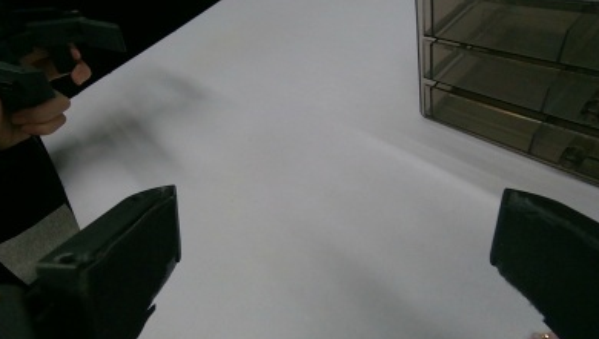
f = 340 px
Taking depth into account, what's the distance between pixel (x=168, y=180) and pixel (x=596, y=95)? Use millimeters. Just the number.
Answer: 319
I'd like to know the distance between pixel (x=272, y=206) and pixel (x=579, y=301). Use millimeters. Just the number.
Answer: 212
what depth is pixel (x=303, y=83) at
Use millimeters. Just the number.
Answer: 352
What depth would a depth sensor at the camera report for pixel (x=172, y=181)? Use millimeters. Just the number.
Answer: 319
What's the distance to pixel (x=231, y=175) from the camera position? Use millimeters. Just the number.
Answer: 298
Depth of pixel (x=168, y=180) minus depth of pixel (x=272, y=206)? Use millimeters. Just the number.
Answer: 61
